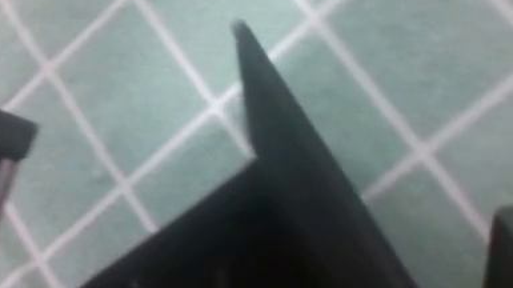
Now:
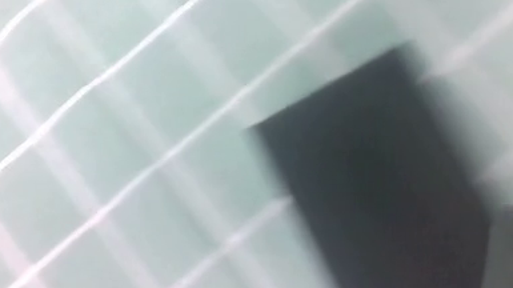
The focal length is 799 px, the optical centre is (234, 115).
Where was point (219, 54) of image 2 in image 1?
[115, 107]
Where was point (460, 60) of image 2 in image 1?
[456, 142]
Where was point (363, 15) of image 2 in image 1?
[311, 60]
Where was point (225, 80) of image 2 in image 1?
[121, 147]
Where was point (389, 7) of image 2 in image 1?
[351, 49]
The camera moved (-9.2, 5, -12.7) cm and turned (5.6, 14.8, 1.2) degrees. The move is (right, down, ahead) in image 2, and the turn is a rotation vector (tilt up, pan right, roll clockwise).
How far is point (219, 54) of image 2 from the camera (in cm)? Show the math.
Same point in image 1: (115, 107)
Lens distortion: small
With the camera's turn undone = (115, 107) rotated by (-5.6, -14.8, -1.2) degrees = (-110, 193)
Shift in x = -110 − 219 = -329 px
Pixels from centre = -110 − 234 = -344 px
Depth = (focal length × move right − pixels from centre × move ahead) / shift = (799 × (-9.2) − (-344) × (-12.7)) / (-329) = (-7350.8 − 4368.8) / (-329) = -11719.6 / (-329) = 35.6 cm
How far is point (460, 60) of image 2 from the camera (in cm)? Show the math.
Same point in image 1: (456, 142)
Lens distortion: small
With the camera's turn undone = (456, 142) rotated by (-5.6, -14.8, -1.2) degrees = (246, 216)
Shift in x = 246 − 460 = -214 px
Pixels from centre = 246 − 234 = 12 px
Depth = (focal length × move right − pixels from centre × move ahead) / shift = (799 × (-9.2) − 12 × (-12.7)) / (-214) = (-7350.8 − (-152.4)) / (-214) = -7198.4 / (-214) = 33.6 cm
